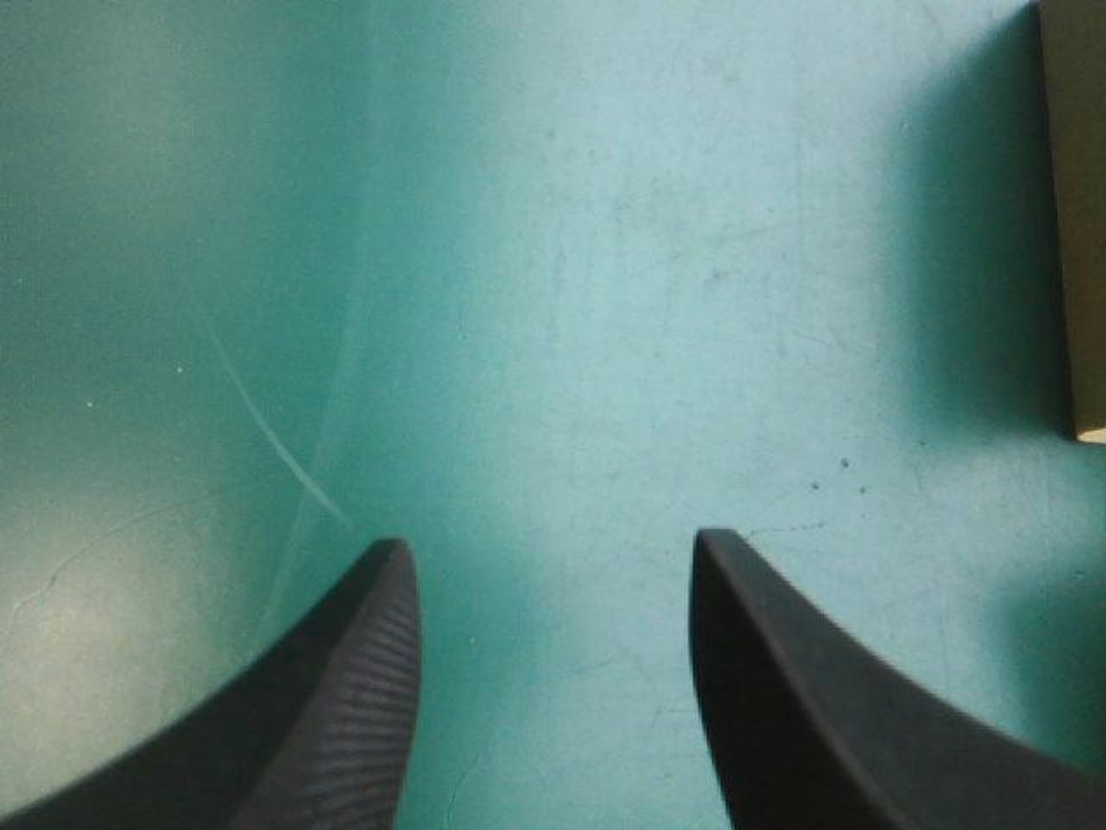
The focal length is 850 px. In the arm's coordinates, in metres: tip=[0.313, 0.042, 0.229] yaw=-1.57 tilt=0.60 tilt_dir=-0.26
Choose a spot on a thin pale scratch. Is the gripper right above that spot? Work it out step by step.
Thin pale scratch: pixel (277, 441)
Spot straight below the gripper: (471, 576)
Gap right in the image: about -0.061 m
Gap up in the image: about 0.044 m
Image right, in the arm's axes = (cos(yaw), sin(yaw)) = (cos(-1.57), sin(-1.57)) = (0.001, -1.000)
Image up, in the arm's axes = (-sin(yaw), cos(yaw)) = (1.000, 0.001)
Move = gap right * image right + gap up * image up = -0.061 * (0.001, -1.000) + 0.044 * (1.000, 0.001) = (0.044, 0.061) m
Goal = tip + move = (0.313, 0.042) + (0.044, 0.061) = (0.357, 0.103) m
Length of the move = sqrt(0.044^2 + 0.061^2) = 0.075 m
Lined up (within 0.02 m)? 0.075 >= 0.02, so no
